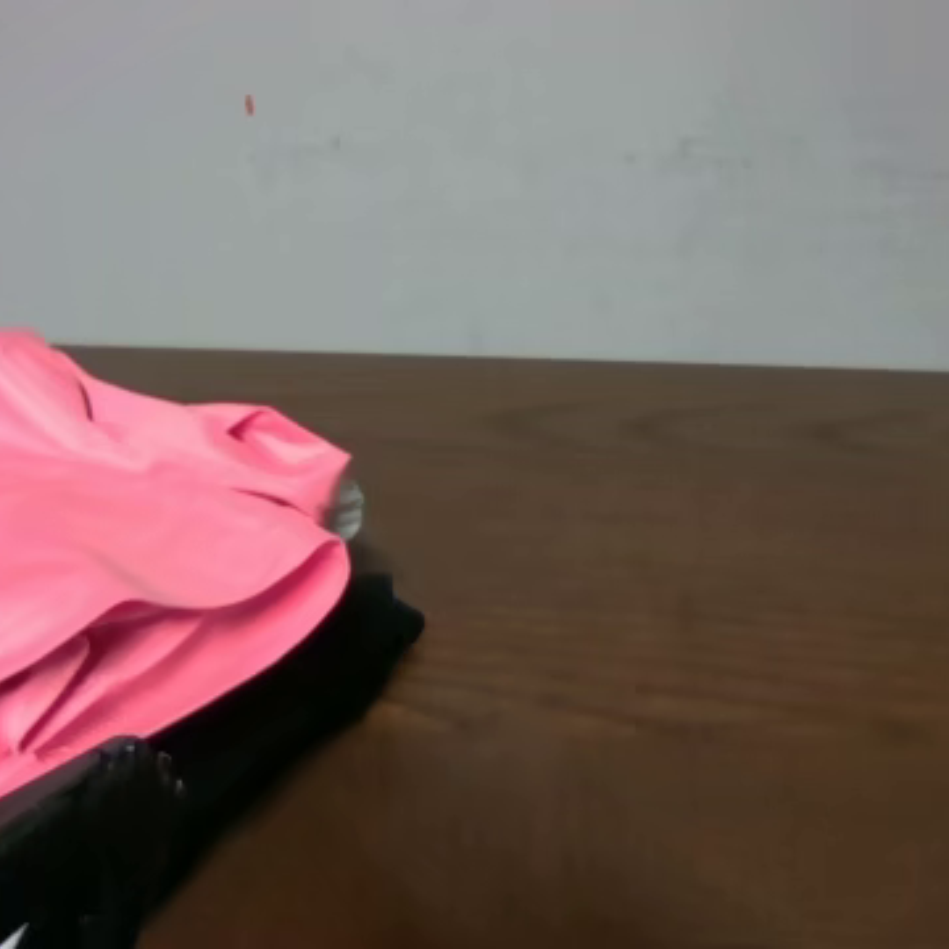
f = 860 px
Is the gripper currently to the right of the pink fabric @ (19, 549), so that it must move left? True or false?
true

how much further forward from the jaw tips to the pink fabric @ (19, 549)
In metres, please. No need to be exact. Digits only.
0.12

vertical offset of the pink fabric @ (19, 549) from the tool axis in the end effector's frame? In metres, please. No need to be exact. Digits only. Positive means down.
0.04

